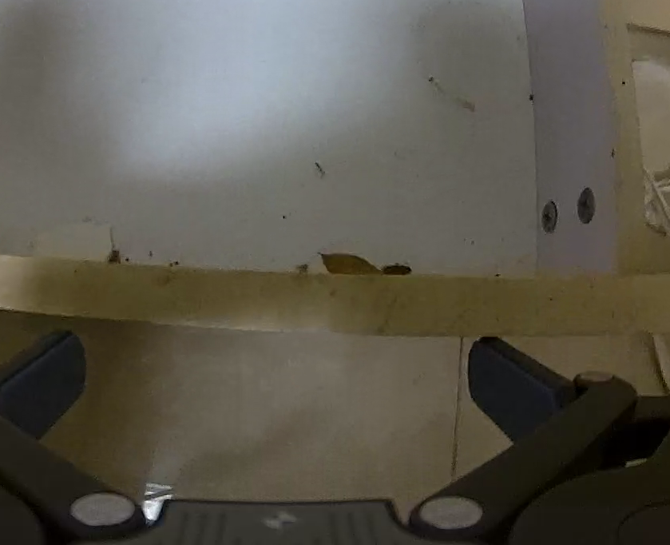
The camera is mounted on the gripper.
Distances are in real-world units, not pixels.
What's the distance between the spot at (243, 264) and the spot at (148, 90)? The distance is about 8.3 centimetres.
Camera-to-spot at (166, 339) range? 31.9 centimetres or so.
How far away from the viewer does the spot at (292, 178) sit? Approximately 23.4 centimetres.
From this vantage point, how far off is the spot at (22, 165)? 22.4 centimetres, roughly.
